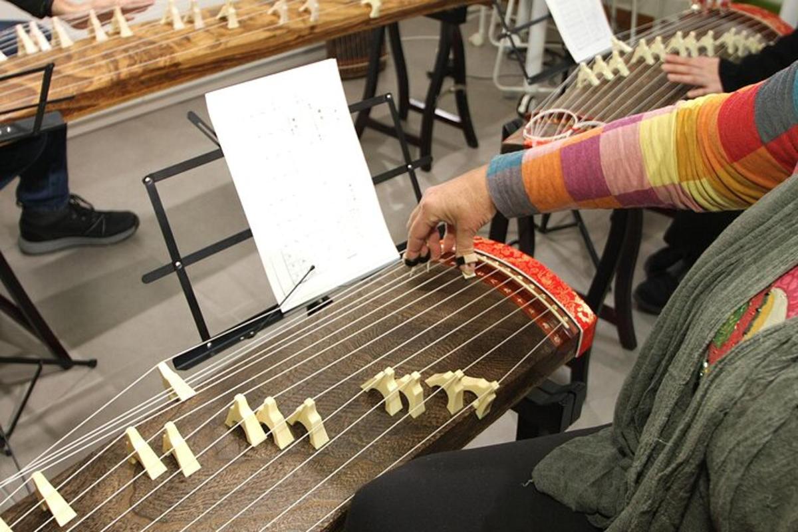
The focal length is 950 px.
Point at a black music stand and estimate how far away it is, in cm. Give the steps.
Location: (244, 235)
Endpoints: (172, 359), (395, 108)
Apparent size = √((395 - 172)² + (359 - 108)²) = 336 px
True size ≈ 44.2 cm
Depth = focal length × true size / apparent size = 950 × 44.2 / 336 = 125.0 cm
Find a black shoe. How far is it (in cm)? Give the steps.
Location: (73, 227)
Endpoints: (19, 234), (137, 221)
Apparent size = √((137 - 19)² + (234 - 221)²) = 119 px
True size ≈ 26.9 cm
Depth = focal length × true size / apparent size = 950 × 26.9 / 119 = 214.7 cm
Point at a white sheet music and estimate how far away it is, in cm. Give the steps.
Location: (302, 179)
Endpoints: (268, 76), (338, 284)
Apparent size = √((338 - 268)² + (284 - 76)²) = 219 px
True size ≈ 29.2 cm
Depth = focal length × true size / apparent size = 950 × 29.2 / 219 = 126.7 cm
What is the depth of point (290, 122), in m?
1.254
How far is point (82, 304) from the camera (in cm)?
200.0
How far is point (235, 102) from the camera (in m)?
1.214
